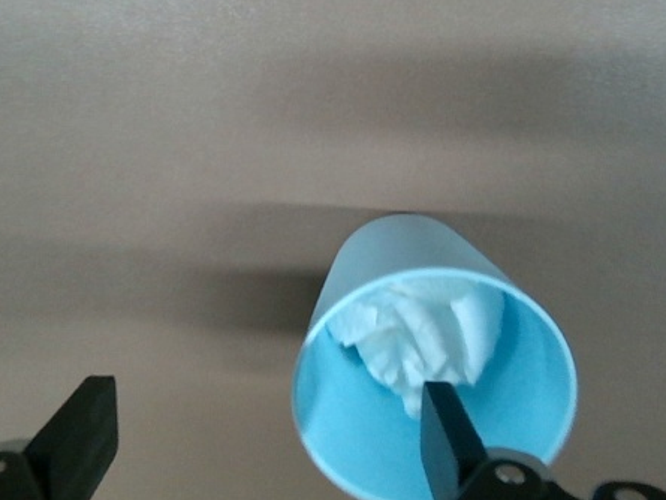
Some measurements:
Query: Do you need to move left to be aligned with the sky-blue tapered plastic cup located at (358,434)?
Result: no
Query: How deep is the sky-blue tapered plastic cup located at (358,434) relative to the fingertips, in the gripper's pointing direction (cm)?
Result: about 2.1 centimeters
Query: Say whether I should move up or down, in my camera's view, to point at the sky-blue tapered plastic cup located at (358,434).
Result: down
